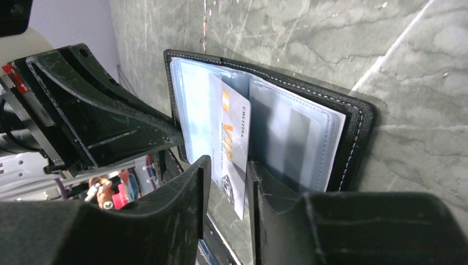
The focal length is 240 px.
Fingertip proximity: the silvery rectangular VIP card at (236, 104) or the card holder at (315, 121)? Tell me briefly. Looks like the silvery rectangular VIP card.
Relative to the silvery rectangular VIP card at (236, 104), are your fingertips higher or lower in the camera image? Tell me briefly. The fingertips are lower in the camera image.
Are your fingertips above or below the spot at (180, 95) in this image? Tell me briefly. The fingertips appear below the spot at (180, 95) in the image.
